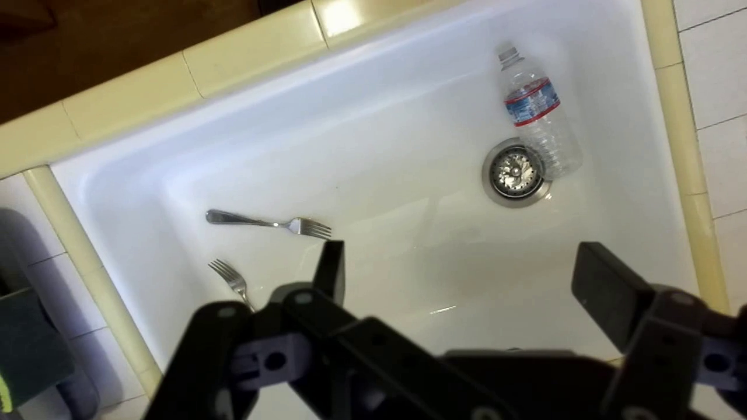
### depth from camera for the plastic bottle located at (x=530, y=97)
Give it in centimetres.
approximately 59.1 centimetres

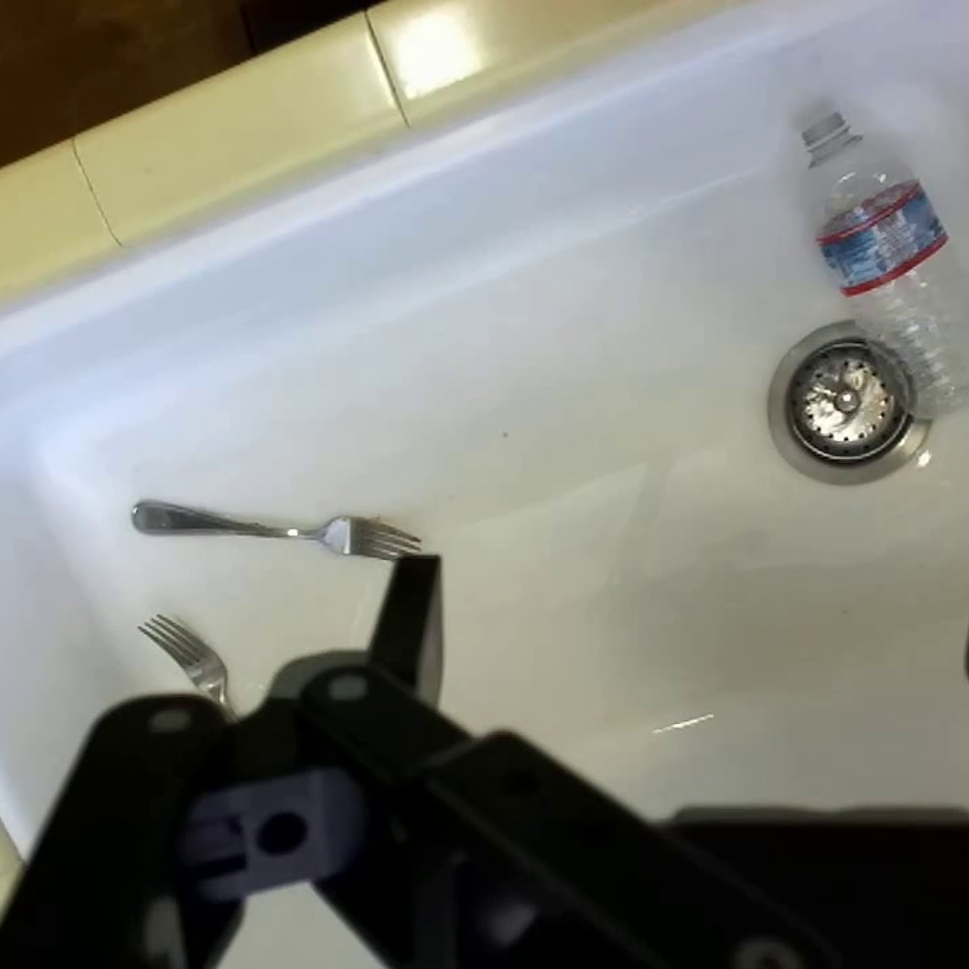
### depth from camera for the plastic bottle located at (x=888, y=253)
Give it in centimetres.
approximately 59.0 centimetres

